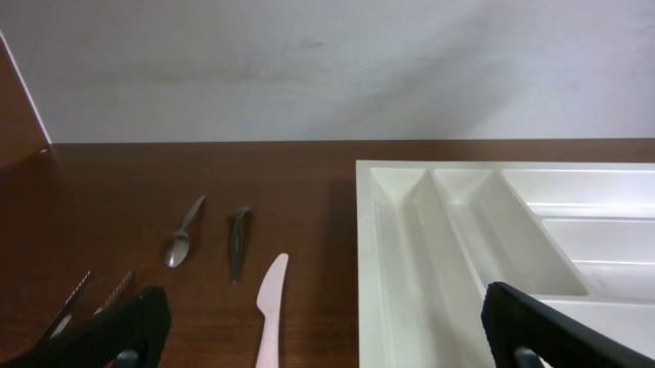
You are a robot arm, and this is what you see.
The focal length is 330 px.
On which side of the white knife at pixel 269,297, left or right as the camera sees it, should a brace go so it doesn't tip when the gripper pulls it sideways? Right
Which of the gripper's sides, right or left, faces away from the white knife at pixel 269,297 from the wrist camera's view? Right
